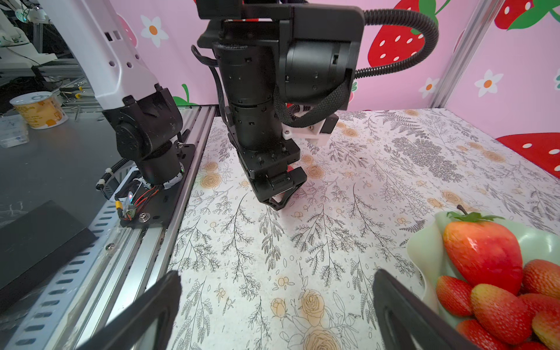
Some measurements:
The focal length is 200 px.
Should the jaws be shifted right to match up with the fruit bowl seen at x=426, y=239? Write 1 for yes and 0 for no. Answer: 1
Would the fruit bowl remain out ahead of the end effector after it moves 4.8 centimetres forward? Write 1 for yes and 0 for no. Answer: 1
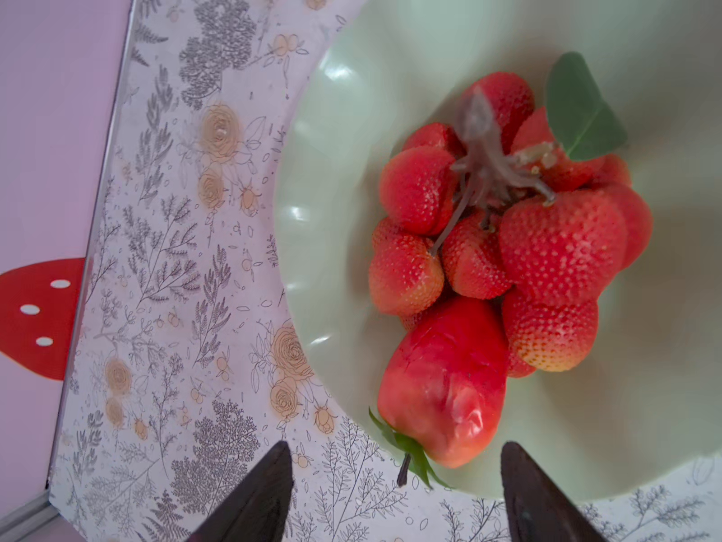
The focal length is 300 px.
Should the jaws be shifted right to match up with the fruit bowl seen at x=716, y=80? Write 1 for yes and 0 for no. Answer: 1
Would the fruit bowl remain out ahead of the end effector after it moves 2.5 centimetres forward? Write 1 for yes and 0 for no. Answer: 1
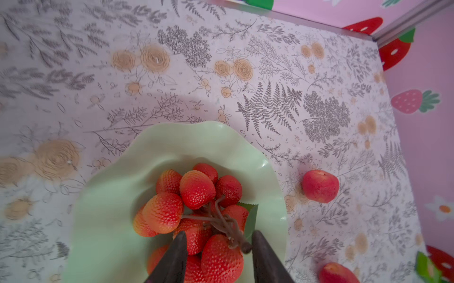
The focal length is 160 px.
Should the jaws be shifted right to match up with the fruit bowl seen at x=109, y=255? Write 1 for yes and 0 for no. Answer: 0
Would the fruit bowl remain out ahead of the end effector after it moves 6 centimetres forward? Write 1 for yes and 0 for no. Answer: 0
